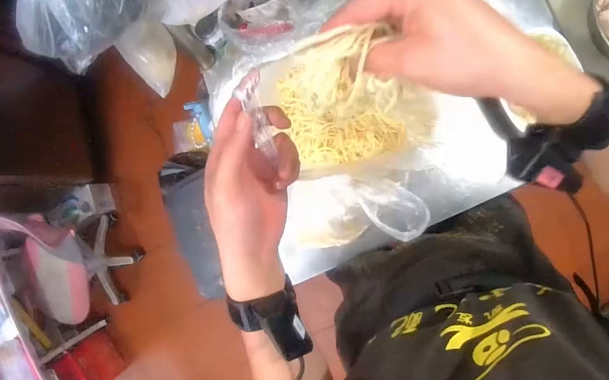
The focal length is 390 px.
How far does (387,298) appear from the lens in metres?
0.45

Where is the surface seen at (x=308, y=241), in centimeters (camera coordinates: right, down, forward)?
(0.6, 9.2, 69.8)

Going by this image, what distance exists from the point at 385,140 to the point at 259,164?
30.7cm

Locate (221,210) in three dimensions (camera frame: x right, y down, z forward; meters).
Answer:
(-0.068, 0.016, 0.305)

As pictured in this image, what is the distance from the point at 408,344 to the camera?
326mm

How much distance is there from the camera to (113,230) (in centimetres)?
166.0

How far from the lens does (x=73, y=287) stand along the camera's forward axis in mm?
1257

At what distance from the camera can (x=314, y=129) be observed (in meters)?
0.62

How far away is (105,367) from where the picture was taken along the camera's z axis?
160.6 cm

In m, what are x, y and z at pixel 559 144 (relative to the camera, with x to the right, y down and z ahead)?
(0.165, -0.033, 0.212)

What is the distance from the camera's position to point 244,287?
0.34m

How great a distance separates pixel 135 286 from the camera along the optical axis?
5.439ft

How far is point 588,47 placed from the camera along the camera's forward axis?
67.2 cm
